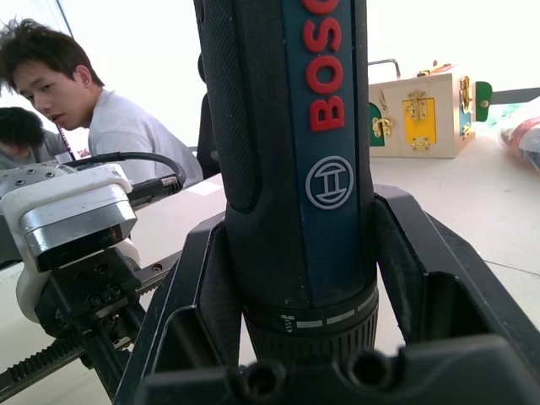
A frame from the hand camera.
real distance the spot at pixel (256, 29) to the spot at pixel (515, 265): 31.6 centimeters
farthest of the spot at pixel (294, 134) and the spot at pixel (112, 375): the spot at pixel (112, 375)
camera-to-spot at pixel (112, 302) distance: 14.4 centimeters
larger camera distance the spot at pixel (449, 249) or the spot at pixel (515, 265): the spot at pixel (515, 265)
